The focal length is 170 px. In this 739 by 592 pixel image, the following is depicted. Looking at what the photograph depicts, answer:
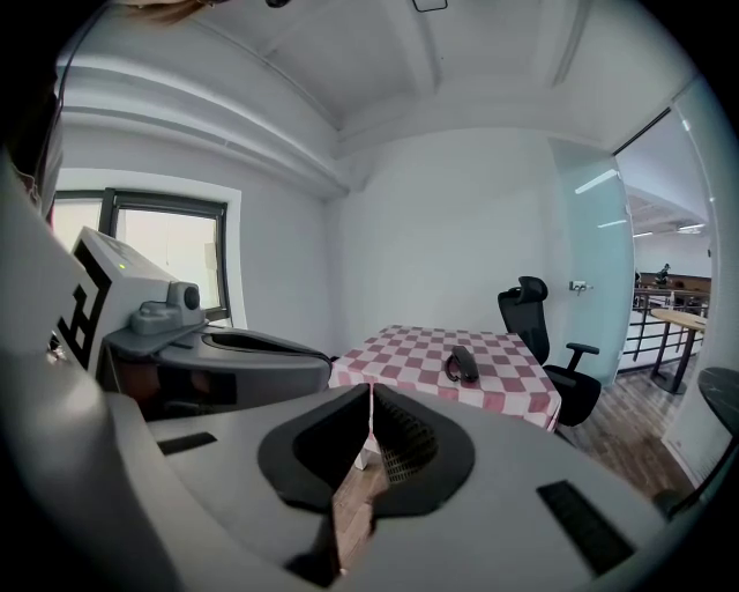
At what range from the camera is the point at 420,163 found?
137.7 cm

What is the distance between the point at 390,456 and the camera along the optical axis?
7.6 centimetres

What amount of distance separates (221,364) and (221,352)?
0.60 inches

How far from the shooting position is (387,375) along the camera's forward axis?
0.580 m

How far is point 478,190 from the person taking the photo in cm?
122.9

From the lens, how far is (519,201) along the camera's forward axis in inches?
43.43

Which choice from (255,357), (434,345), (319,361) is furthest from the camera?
(434,345)

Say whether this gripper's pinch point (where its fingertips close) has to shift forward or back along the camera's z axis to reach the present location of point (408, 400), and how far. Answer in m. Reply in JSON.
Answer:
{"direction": "back", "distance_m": 0.028}

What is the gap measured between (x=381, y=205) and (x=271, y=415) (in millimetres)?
1809

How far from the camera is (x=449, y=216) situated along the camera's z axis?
137.1cm

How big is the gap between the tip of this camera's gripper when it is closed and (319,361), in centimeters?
3.0

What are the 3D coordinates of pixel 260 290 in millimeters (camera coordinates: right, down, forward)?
(-842, -45, 1202)

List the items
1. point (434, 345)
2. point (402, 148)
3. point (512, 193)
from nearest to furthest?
point (434, 345)
point (512, 193)
point (402, 148)

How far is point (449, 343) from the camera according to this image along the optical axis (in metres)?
0.796

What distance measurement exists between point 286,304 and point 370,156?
5.624 ft

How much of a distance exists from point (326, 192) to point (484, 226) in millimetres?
1553

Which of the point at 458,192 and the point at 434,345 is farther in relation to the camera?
the point at 458,192

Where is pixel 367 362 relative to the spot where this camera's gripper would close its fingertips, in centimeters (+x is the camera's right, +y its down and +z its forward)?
(-0.6, 21.3, 57.5)

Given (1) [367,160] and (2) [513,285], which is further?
(1) [367,160]

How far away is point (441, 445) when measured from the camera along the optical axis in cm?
4.3

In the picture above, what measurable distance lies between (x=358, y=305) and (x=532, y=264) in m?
1.694

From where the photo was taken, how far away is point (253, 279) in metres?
1.145

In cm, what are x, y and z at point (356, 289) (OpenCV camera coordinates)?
(-15.7, -7.5, 184.4)

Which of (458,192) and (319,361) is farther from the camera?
(458,192)

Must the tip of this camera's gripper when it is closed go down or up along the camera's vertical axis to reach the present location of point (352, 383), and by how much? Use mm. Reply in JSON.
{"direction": "down", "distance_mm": 284}

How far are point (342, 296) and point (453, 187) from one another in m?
1.542

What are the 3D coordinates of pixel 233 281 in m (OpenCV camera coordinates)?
(-1.018, -0.113, 1.103)
